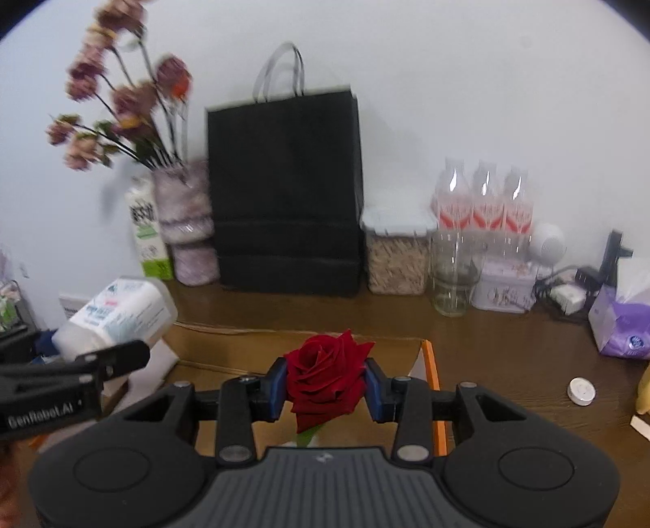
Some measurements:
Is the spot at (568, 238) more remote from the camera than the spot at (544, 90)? yes
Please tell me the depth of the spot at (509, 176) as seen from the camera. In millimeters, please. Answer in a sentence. From the viewpoint of this photo, the spot at (509, 176) is 435mm away.
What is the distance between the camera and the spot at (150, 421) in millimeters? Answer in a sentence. The spot at (150, 421) sits 73mm from the camera.
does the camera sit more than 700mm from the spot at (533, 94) no
